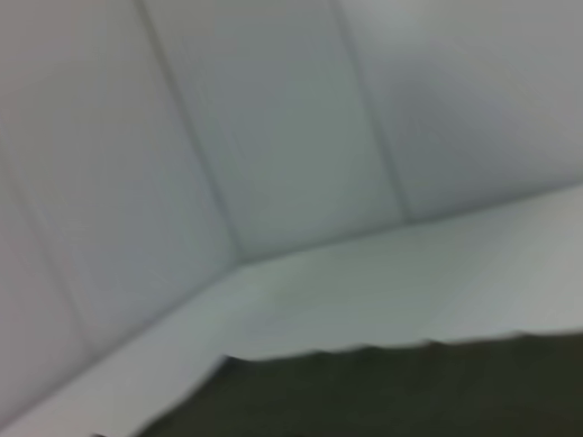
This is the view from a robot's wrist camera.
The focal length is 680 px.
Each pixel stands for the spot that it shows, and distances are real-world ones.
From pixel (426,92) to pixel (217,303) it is 48 cm.
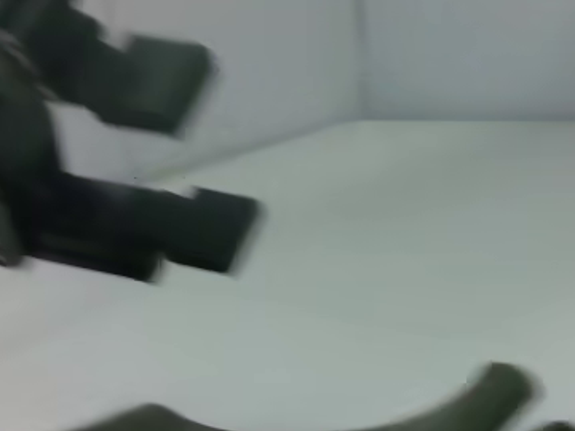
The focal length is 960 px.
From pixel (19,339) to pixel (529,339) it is 33 cm.
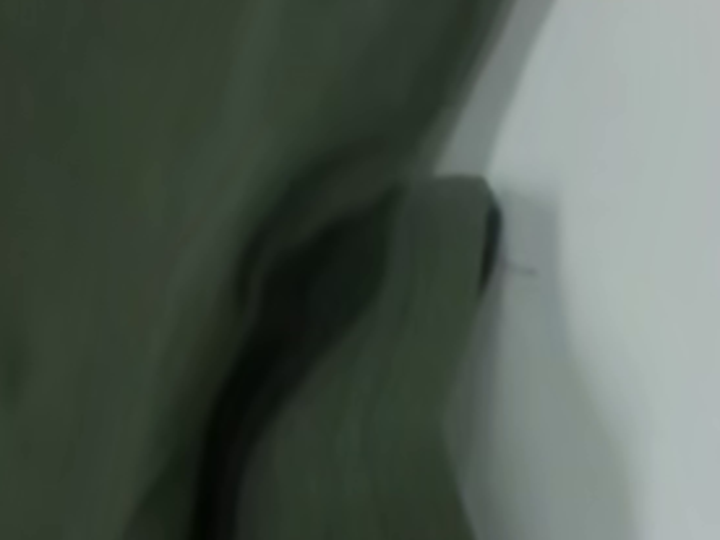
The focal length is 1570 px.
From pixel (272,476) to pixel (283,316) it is 3 cm.
